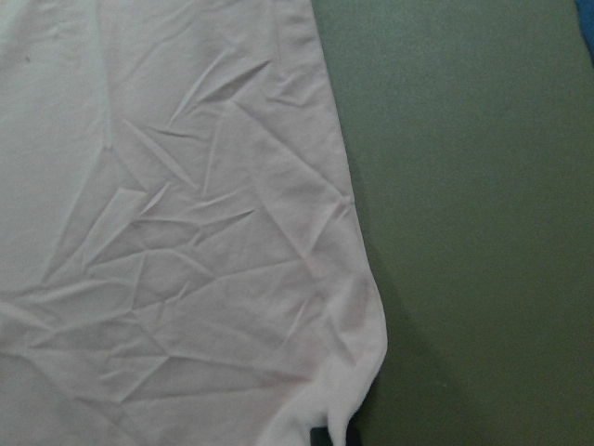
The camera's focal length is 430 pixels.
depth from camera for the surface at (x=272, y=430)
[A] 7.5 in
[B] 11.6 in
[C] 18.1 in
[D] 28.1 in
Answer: A
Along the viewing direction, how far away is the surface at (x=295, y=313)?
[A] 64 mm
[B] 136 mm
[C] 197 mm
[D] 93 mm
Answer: C
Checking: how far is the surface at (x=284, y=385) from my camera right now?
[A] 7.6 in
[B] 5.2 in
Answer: A
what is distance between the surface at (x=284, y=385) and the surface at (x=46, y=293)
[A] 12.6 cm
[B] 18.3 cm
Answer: A
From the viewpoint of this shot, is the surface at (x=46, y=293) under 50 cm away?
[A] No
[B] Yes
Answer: B
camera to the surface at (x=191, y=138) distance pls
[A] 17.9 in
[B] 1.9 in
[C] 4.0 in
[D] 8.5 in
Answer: D
